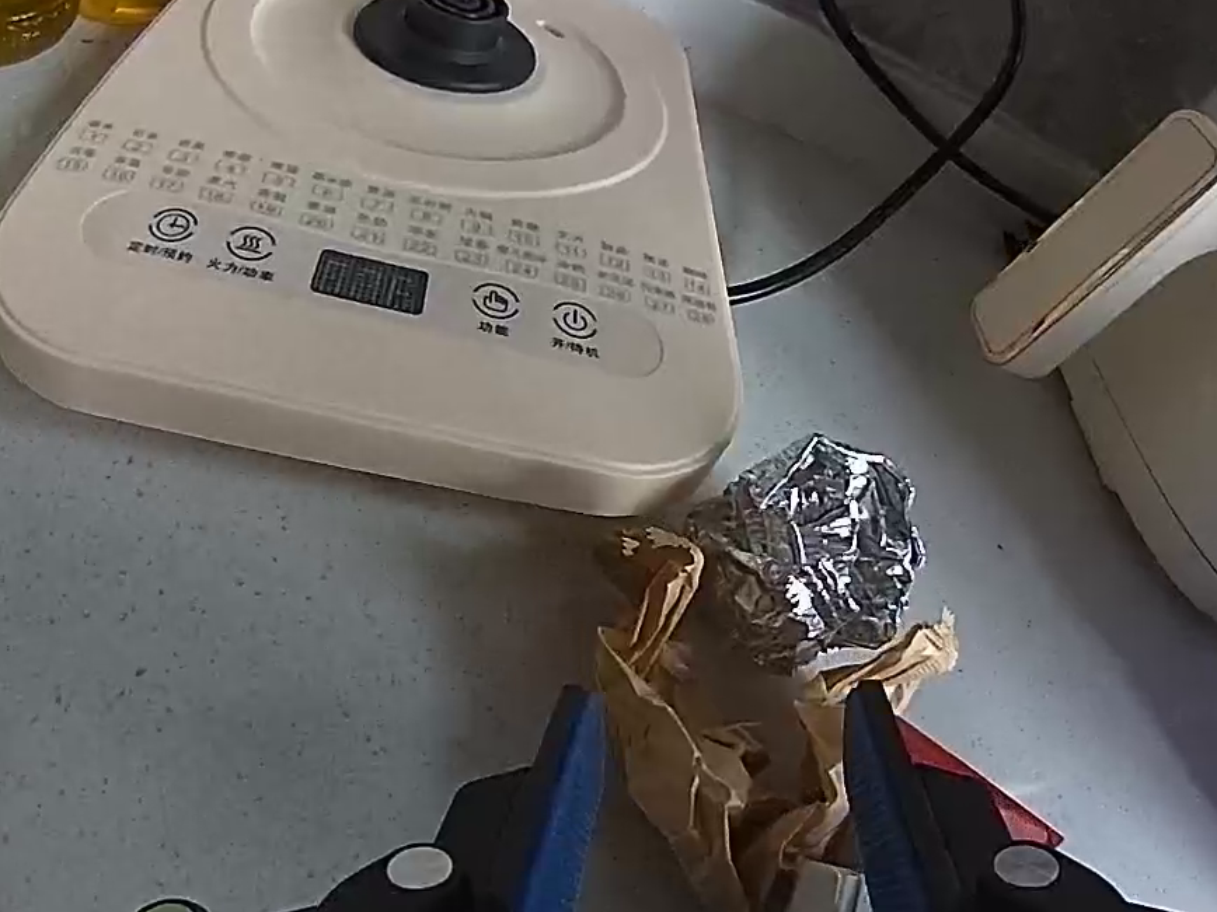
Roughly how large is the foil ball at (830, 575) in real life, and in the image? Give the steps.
Physical size ≈ 4.4 cm
Endpoints: (768, 456), (869, 649)
Apparent size = √((869 − 768)² + (649 − 456)²) = 218 px
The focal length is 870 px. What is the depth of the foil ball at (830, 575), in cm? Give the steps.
Distance = focal length × physical size ÷ apparent size = 870 × 4.4 ÷ 218 = 17.6 cm
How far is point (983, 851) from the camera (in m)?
0.081
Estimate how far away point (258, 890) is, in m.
0.116
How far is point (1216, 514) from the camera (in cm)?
26.7
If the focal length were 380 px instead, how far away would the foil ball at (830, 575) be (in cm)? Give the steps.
Distance = focal length × physical size ÷ apparent size = 380 × 4.4 ÷ 218 = 7.7 cm
